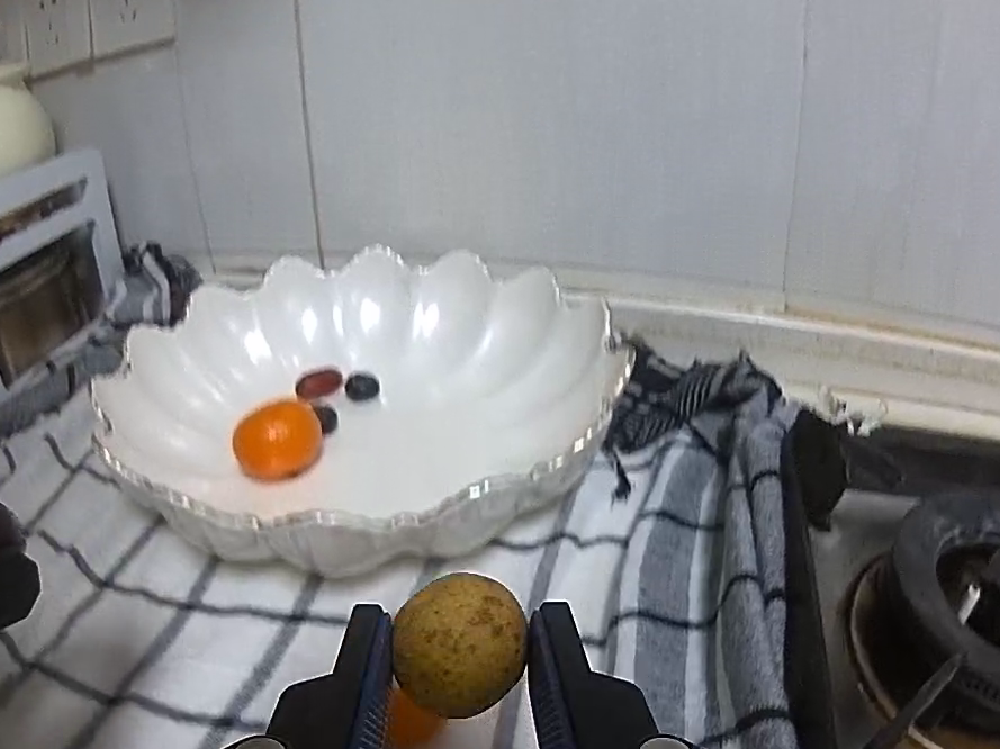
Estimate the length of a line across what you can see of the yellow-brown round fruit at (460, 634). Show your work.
Real size ~ 2.7 cm
Edge pixels: (460, 571), (460, 719)
Size in pixels = 719 - 571 = 148 px
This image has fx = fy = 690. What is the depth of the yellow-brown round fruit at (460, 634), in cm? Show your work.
Depth = focal length * real size / size in pixels = 690 * 2.7 / 148 = 12.6 cm
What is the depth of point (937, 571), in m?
0.23
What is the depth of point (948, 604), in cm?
21.5
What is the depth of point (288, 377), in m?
0.44
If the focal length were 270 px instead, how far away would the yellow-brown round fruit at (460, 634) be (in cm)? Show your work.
Depth = focal length * real size / size in pixels = 270 * 2.7 / 148 = 4.9 cm
